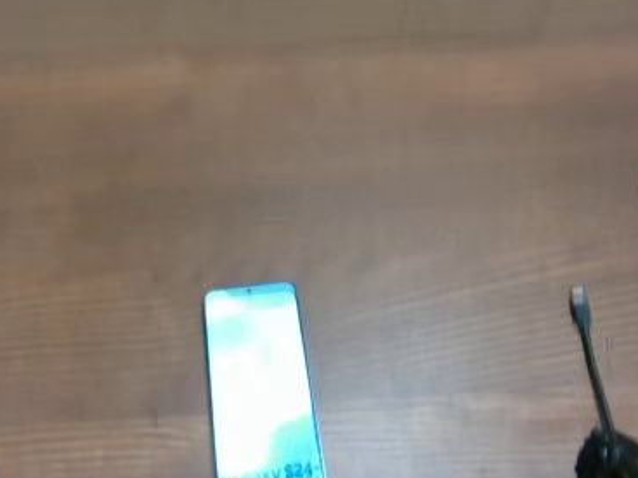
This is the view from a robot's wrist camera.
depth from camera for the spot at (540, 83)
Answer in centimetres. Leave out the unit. 59.3
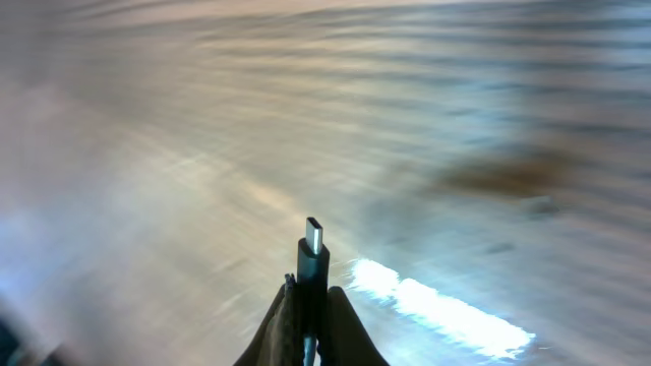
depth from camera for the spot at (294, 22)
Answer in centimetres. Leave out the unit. 12.8
